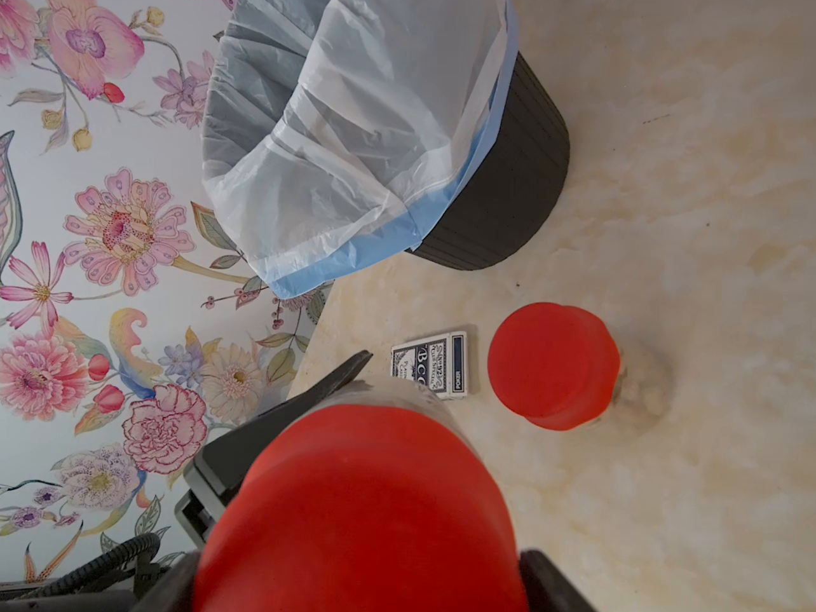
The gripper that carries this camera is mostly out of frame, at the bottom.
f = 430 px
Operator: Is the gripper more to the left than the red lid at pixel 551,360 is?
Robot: Yep.
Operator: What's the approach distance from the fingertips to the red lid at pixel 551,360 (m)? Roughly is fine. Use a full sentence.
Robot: Looking down the gripper's axis, the fingertips are behind the red lid at pixel 551,360 by 0.15 m.
